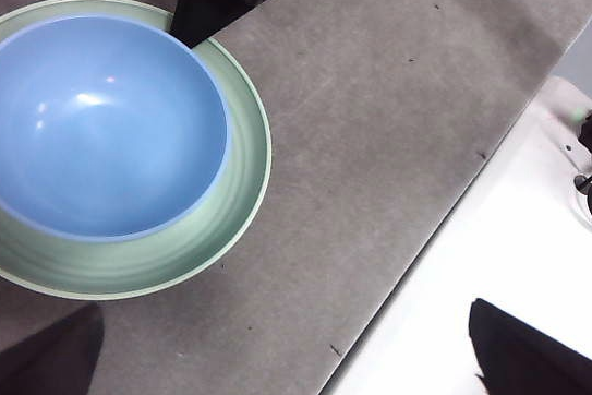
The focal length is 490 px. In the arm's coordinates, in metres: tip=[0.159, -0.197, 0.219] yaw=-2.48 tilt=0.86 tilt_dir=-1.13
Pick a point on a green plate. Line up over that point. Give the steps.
Green plate: at (51, 265)
Where the gripper would land: (209, 393)
Error right in the picture: about -0.097 m
Error up in the picture: about 0.067 m
Picture right, in the arm's axes = (cos(yaw), sin(yaw)) = (cos(-2.48), sin(-2.48)) = (-0.789, -0.614)
Picture up, in the arm's axes = (-sin(yaw), cos(yaw)) = (0.614, -0.789)
Move = error right * picture right + error up * picture up = -0.097 * (-0.789, -0.614) + 0.067 * (0.614, -0.789) = (0.118, 0.007) m
Target = tip + move = (0.159, -0.197) + (0.118, 0.007) = (0.277, -0.190) m
Distance to move = sqrt(0.118^2 + 0.007^2) = 0.118 m
Lined up to begin with (within 0.02 m)? 0.118 >= 0.02, so no
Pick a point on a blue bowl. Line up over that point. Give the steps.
Blue bowl: at (95, 121)
Where the gripper would land: (209, 393)
Error right in the picture: about -0.088 m
Error up in the picture: about 0.164 m
Picture right, in the arm's axes = (cos(yaw), sin(yaw)) = (cos(-2.48), sin(-2.48)) = (-0.789, -0.614)
Picture up, in the arm's axes = (-sin(yaw), cos(yaw)) = (0.614, -0.789)
Move = error right * picture right + error up * picture up = -0.088 * (-0.789, -0.614) + 0.164 * (0.614, -0.789) = (0.170, -0.075) m
Target = tip + move = (0.159, -0.197) + (0.170, -0.075) = (0.329, -0.272) m
Distance to move = sqrt(0.170^2 + (-0.075)^2) = 0.186 m
Lined up to begin with (within 0.02 m)? 0.186 >= 0.02, so no
